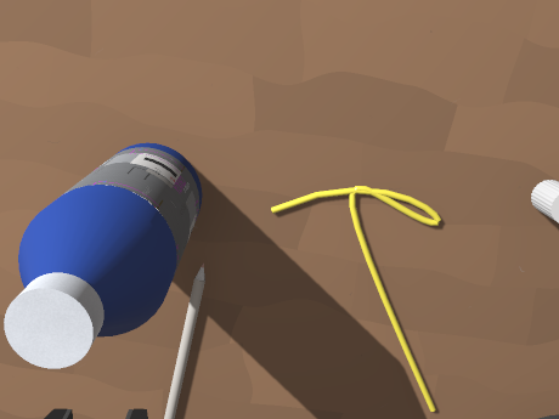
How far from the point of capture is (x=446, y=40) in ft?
1.078

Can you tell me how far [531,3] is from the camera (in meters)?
0.324

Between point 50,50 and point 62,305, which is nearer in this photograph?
point 62,305

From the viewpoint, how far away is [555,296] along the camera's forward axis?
37.7 centimetres

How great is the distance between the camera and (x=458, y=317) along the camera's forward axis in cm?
38.0

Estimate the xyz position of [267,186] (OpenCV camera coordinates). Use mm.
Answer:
(-7, -14, 351)

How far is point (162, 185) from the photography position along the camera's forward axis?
0.276m

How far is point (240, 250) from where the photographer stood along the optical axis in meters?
0.363

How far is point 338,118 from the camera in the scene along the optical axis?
0.340m

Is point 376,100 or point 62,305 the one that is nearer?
point 62,305

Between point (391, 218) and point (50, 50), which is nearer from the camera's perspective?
point (50, 50)

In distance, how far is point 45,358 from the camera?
7.47 inches

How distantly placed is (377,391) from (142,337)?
0.165 metres

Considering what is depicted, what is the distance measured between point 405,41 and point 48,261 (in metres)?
0.230

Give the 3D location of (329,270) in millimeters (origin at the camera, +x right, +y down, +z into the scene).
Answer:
(32, 39, 368)

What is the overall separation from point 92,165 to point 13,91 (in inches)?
2.47

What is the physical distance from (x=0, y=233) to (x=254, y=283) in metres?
0.166
